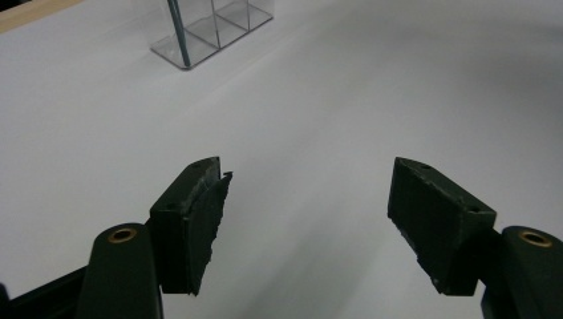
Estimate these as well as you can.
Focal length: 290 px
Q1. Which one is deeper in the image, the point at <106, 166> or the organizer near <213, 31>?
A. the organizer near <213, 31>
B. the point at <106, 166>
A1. A. the organizer near <213, 31>

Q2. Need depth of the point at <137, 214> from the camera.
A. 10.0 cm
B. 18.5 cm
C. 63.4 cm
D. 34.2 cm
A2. B. 18.5 cm

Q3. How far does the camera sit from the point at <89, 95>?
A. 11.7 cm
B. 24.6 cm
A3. B. 24.6 cm

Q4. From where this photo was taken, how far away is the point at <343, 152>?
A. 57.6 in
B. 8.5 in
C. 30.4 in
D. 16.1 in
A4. B. 8.5 in

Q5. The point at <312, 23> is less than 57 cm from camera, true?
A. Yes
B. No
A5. A. Yes

